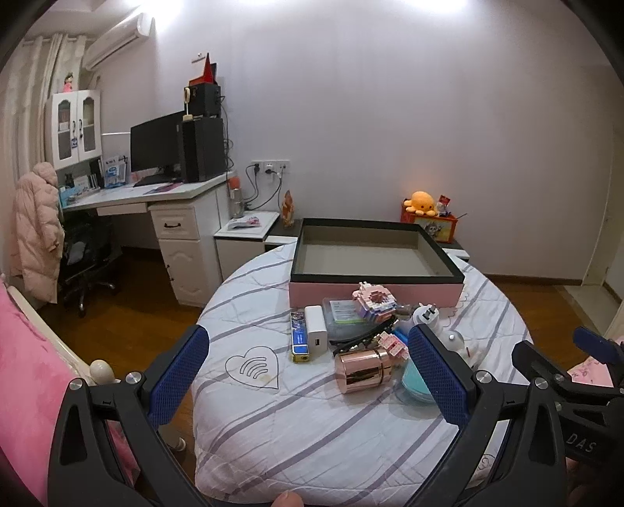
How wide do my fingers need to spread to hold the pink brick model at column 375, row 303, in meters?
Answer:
Approx. 0.059 m.
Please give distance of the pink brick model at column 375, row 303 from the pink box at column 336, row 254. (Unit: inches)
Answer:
Approx. 8.9 in.
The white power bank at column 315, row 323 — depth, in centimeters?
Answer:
Approx. 28.8 cm.
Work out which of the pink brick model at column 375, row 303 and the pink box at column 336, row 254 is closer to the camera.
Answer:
The pink brick model.
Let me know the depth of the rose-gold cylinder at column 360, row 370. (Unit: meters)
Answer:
Approx. 0.220 m.
